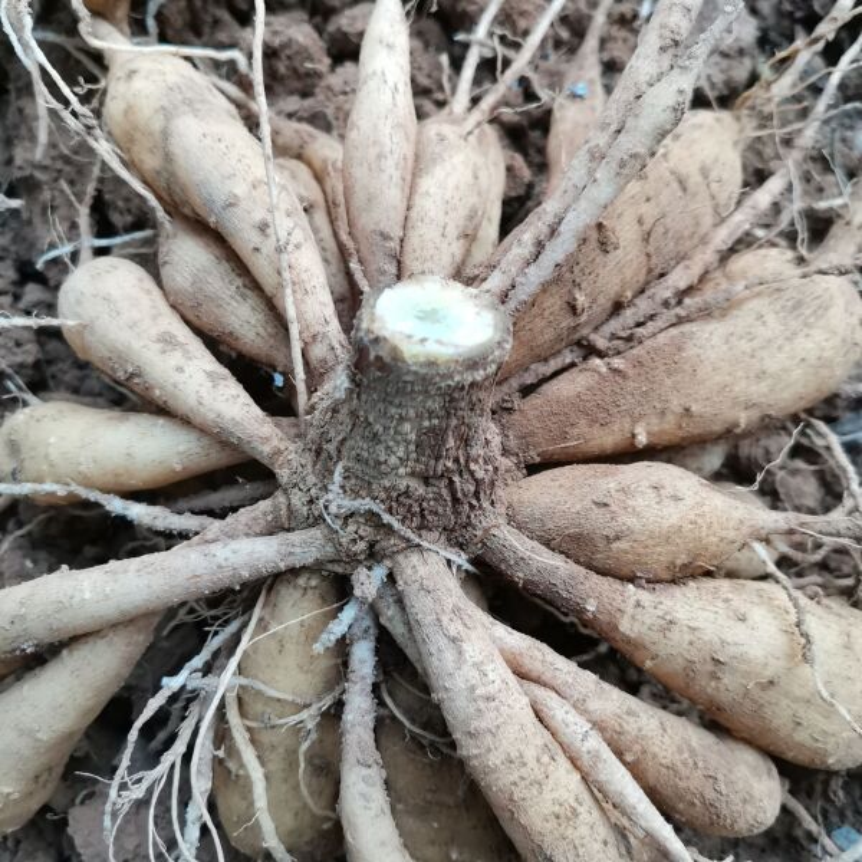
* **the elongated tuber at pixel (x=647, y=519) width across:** 1.3 inches
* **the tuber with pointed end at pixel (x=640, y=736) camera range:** 14.2 inches
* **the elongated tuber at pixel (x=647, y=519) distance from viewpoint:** 14.5 inches
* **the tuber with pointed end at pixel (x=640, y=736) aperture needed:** 1.1 inches
